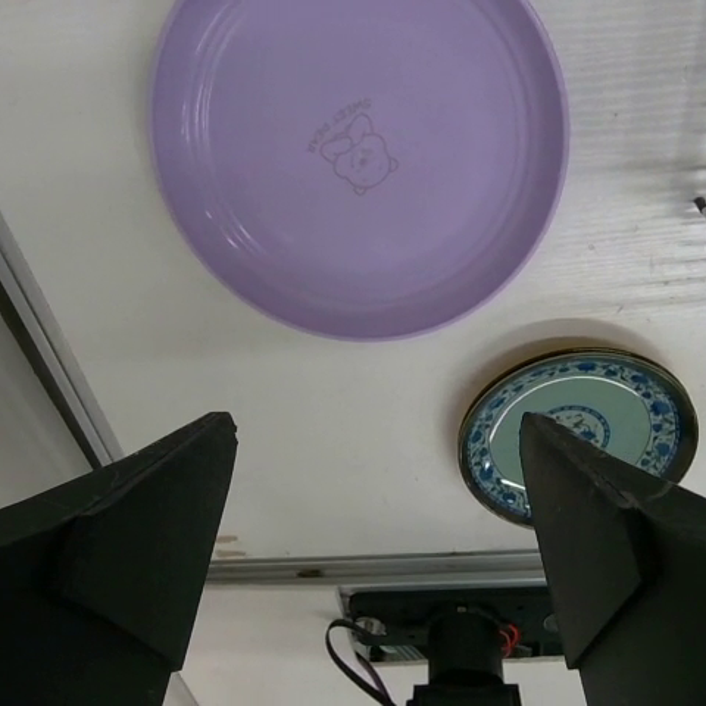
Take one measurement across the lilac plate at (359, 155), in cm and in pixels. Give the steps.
True size: about 20.2 cm
Edge pixels: (158, 169), (564, 169)
Apparent size = 564 - 158 = 406 px
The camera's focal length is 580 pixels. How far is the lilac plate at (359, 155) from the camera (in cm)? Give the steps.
Distance = focal length * true size / apparent size = 580 * 20.2 / 406 = 28.9 cm
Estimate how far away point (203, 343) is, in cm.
36.7
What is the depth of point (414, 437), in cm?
40.2
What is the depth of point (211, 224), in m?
0.313
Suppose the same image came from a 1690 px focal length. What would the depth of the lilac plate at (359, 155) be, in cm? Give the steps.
Distance = focal length * true size / apparent size = 1690 * 20.2 / 406 = 84.1 cm
